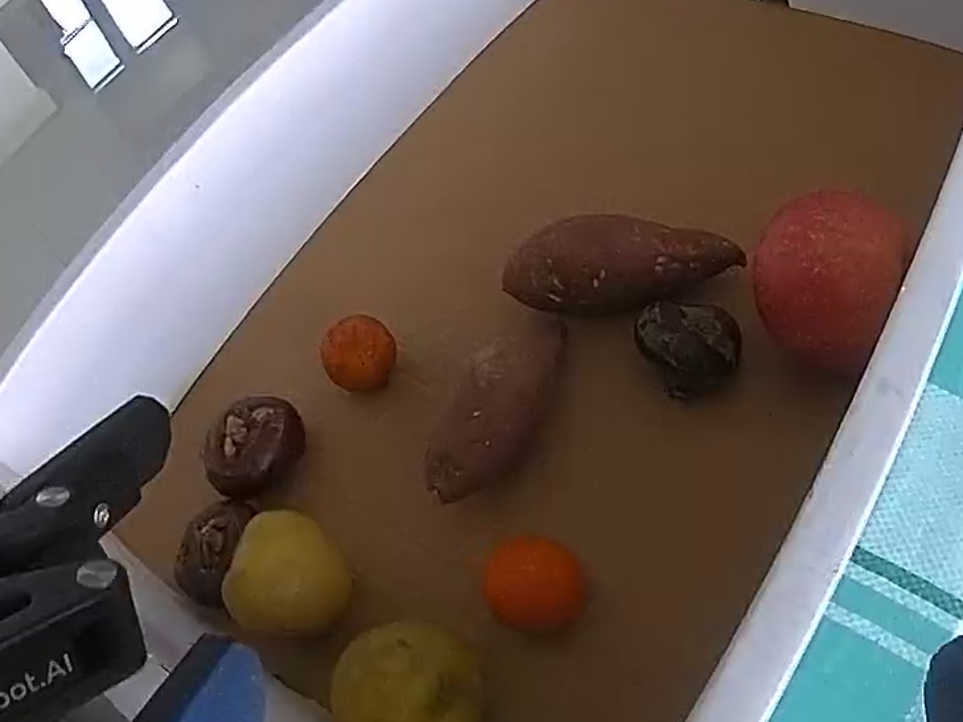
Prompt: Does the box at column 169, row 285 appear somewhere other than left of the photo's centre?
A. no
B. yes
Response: A

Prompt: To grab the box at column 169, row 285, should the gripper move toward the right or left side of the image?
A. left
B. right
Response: A

